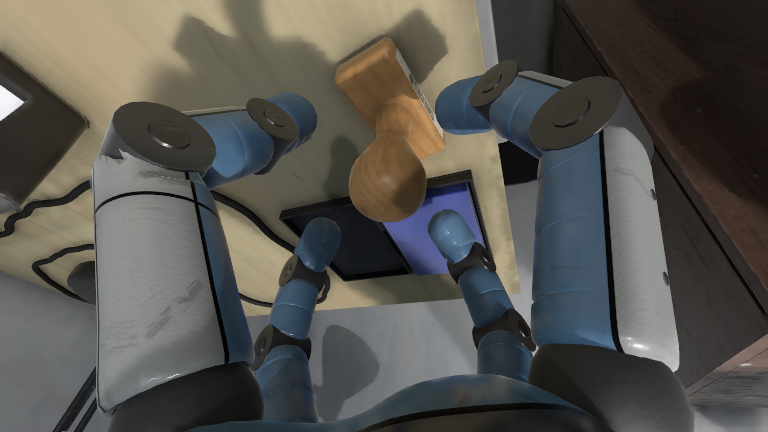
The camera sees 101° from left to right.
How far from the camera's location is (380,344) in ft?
2.774

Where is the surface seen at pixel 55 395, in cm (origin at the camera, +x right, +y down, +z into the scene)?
(-44.1, 24.1, 43.0)

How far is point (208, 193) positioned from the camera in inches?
2.42

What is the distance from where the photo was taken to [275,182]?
22.7cm

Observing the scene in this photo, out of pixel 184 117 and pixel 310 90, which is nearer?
pixel 184 117

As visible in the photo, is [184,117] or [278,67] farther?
[278,67]

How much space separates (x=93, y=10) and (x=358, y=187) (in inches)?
5.86

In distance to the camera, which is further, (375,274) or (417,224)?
(375,274)

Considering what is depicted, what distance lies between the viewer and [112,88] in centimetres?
17.6

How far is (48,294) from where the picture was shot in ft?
1.446

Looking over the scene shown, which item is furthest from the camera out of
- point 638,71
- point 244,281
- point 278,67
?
point 638,71

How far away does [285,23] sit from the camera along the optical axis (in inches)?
5.61

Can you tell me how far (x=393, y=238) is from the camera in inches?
9.71

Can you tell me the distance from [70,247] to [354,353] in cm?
67.2

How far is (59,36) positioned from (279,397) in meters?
0.198

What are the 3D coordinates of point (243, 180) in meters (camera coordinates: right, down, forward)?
(-0.100, -0.025, 0.228)

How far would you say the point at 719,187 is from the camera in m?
0.352

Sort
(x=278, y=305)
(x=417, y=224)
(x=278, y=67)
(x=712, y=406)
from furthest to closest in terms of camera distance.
(x=712, y=406) → (x=417, y=224) → (x=278, y=67) → (x=278, y=305)

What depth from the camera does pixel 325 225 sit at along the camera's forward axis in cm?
14.9

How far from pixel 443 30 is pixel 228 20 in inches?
3.77

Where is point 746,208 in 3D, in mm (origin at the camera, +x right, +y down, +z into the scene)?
(373, -8, 330)

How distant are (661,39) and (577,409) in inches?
28.28

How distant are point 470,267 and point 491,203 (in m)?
0.097
